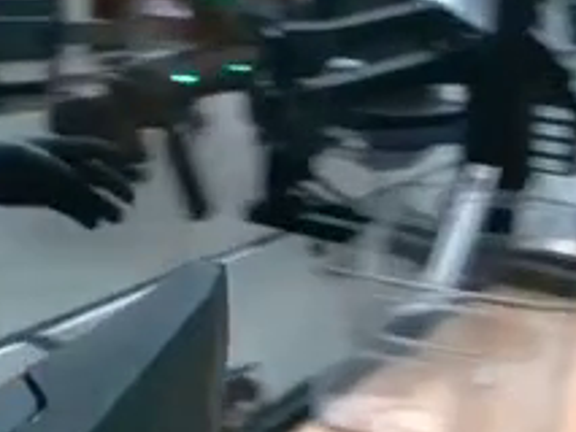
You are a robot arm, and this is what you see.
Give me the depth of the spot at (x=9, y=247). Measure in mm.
3418 mm
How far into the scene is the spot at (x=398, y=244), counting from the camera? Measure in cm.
89.2 cm
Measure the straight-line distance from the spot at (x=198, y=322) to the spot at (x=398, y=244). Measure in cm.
81.2 cm
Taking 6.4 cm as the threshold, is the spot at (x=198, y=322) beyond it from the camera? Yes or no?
Yes
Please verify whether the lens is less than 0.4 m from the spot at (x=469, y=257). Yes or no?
No
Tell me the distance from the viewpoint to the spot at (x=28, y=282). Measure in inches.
119.7 in
